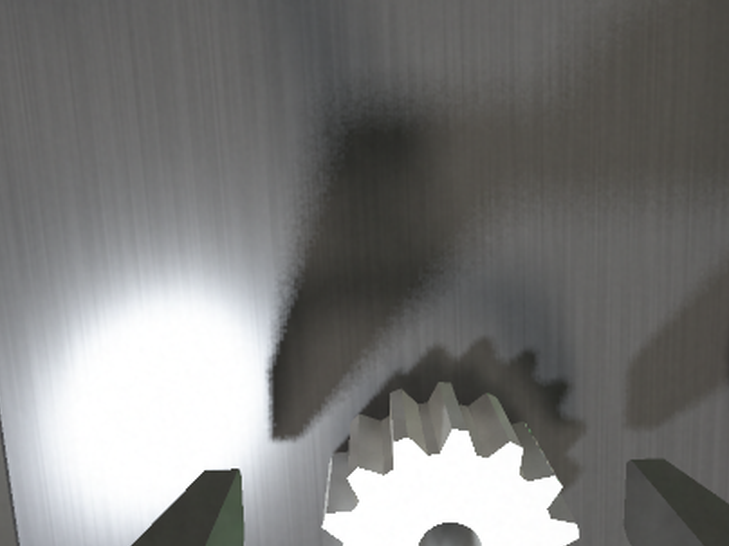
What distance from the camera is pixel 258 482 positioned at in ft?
0.478

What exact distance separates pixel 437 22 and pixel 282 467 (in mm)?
99

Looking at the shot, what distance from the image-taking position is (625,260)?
13.5cm

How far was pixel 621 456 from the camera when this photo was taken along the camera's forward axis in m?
0.144

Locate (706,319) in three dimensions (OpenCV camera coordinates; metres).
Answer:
(0.073, 0.010, 0.138)

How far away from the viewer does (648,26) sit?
126 millimetres

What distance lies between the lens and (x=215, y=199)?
13.3 centimetres

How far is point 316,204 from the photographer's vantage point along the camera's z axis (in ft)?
0.437

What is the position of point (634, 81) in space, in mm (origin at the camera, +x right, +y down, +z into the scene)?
(54, -39, 128)

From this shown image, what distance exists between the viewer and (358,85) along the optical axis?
0.421ft

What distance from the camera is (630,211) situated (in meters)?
0.133

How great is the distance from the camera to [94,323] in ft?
0.454

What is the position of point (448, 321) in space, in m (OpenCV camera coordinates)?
(0.018, 0.010, 0.138)
